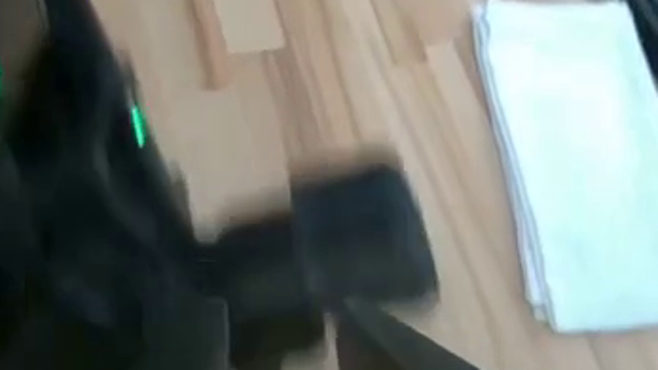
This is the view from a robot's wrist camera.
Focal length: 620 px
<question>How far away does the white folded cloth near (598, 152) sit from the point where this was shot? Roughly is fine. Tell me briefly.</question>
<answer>Approximately 43 cm.</answer>
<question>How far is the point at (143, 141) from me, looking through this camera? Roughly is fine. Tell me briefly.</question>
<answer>15 cm.</answer>
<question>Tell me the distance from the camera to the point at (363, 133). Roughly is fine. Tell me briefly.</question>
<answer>Roughly 42 cm.</answer>
